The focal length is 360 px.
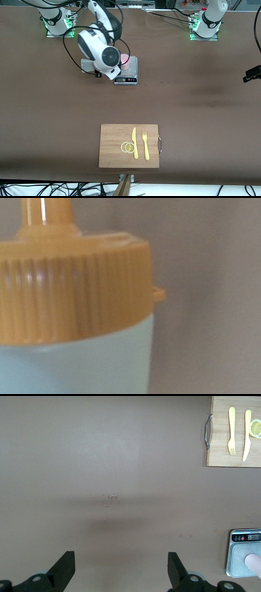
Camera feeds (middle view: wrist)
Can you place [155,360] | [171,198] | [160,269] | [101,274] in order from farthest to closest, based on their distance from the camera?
[155,360] → [160,269] → [171,198] → [101,274]

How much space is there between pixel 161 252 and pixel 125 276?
227 millimetres

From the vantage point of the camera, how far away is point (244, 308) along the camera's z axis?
300 mm

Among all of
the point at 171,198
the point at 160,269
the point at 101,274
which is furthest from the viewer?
the point at 160,269

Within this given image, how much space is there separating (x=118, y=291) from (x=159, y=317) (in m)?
0.252

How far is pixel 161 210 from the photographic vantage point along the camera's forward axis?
29.3cm

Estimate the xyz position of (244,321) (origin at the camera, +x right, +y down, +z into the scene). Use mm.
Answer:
(95, 22, 304)

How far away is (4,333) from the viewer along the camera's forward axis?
0.251ft

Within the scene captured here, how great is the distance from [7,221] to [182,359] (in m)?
0.221

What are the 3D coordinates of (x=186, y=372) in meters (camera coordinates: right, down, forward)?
(0.054, 0.073, 0.344)

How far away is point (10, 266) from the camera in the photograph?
2.92 inches

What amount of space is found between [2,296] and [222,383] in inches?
11.60

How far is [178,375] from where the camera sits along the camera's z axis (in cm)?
34.9

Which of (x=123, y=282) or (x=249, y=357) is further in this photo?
(x=249, y=357)

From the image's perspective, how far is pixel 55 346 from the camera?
7.9 cm

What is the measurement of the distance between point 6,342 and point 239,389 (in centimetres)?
29.3

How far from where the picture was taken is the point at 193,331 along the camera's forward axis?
32.5 centimetres

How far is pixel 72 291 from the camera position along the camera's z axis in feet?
0.252

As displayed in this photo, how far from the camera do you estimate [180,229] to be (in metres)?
0.294

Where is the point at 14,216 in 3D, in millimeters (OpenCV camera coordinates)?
(-116, -79, 348)

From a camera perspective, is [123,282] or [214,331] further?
[214,331]
